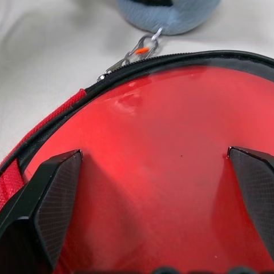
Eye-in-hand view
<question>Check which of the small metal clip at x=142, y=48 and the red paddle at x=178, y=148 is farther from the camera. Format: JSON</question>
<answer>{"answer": "small metal clip"}</answer>
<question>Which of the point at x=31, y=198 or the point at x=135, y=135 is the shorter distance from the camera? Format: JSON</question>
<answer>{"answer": "point at x=31, y=198"}</answer>
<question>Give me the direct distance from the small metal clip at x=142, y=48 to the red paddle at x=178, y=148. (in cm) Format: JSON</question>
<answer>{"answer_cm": 8.5}</answer>
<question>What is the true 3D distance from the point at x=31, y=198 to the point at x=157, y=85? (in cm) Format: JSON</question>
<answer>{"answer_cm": 8.5}</answer>
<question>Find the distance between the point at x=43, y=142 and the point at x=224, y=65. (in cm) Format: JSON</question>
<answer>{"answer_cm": 10.9}</answer>
